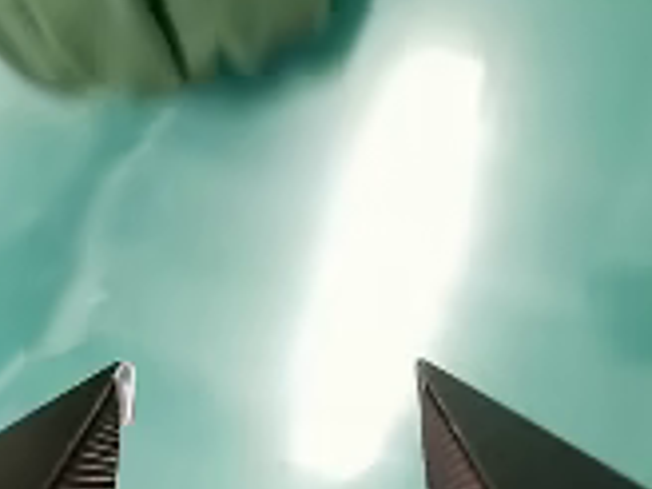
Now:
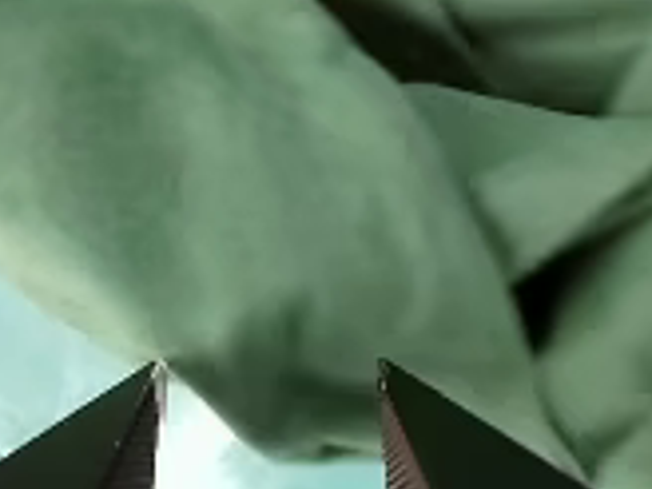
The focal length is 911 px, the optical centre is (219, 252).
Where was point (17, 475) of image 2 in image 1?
on the gripper
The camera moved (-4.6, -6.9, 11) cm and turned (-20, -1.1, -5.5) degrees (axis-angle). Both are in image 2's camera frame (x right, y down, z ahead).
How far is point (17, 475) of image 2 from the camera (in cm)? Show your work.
Same point in image 1: it moves with the camera, so can't triangulate
Depth ≈ 11.9 cm
